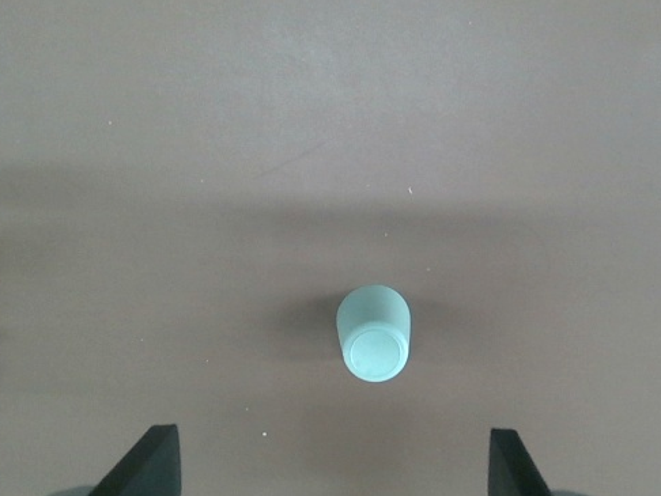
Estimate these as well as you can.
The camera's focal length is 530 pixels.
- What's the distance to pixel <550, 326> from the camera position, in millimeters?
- 522 mm
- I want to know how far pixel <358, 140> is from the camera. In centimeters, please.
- 49.4 cm
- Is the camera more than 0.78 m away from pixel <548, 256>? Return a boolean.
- False
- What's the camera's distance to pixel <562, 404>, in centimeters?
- 53.9 cm
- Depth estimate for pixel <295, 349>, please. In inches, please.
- 21.4 in
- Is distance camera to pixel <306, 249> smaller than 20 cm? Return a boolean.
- False
